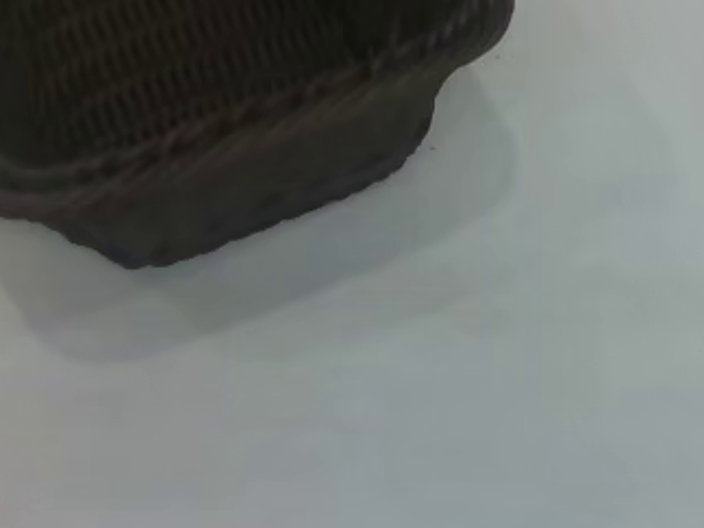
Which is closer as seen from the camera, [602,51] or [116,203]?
[116,203]

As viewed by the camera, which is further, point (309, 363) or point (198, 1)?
point (198, 1)

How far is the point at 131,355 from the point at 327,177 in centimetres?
9.7

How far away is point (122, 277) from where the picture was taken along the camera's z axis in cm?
51.3

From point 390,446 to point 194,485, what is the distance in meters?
0.069

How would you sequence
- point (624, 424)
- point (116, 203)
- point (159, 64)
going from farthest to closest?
point (159, 64) > point (624, 424) > point (116, 203)

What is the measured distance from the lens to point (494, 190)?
53.6cm

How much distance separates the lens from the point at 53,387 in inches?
19.17

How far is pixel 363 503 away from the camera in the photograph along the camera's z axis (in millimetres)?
460

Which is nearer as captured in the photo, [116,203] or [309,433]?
[116,203]

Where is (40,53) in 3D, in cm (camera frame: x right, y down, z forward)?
(-12.4, -8.4, 55.2)

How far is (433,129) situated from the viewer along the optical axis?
1.815 feet

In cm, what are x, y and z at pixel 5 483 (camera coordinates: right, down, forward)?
(-11.8, 7.6, 46.6)

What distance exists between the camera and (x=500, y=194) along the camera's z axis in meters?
0.534

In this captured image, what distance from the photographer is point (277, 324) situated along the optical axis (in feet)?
1.643

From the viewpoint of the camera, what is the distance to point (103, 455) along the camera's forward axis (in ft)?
1.548

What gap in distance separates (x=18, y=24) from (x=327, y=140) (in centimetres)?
17.4

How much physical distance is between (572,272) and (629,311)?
0.089 ft

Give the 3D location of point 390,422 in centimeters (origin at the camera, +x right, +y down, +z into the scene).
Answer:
(1.4, 5.8, 47.7)

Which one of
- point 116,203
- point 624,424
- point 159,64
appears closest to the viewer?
point 116,203

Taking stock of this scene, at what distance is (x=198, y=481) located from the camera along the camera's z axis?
0.466 meters

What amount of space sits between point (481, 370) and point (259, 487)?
0.092 meters

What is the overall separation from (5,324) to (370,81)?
0.173m
